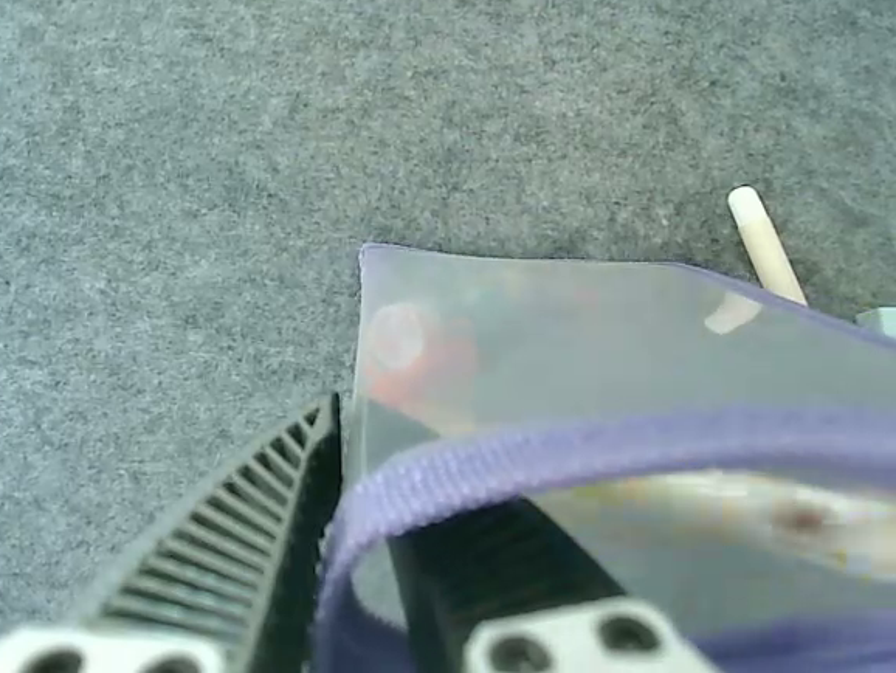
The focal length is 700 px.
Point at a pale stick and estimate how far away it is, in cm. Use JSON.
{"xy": [760, 244], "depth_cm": 27.6}
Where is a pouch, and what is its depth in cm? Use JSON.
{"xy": [571, 349], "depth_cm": 26.0}
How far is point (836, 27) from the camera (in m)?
0.310
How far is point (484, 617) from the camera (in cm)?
8.0
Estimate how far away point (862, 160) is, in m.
0.295
